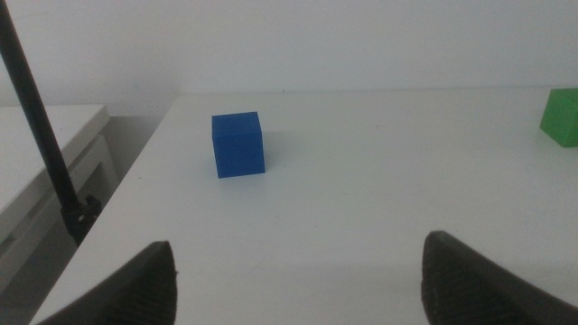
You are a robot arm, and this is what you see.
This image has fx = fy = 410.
<question>How much distance separates the camera from the blue cube located at (239, 143) in meters? A rough figure will do. Digits only.</question>
<answer>0.43</answer>
<question>from the fingertips, is the thin black pole located at (41, 127) under 0.9 m away</question>
<answer>yes</answer>
<question>In this picture, the blue cube located at (239, 143) is left of the gripper or right?</question>
<answer>left</answer>
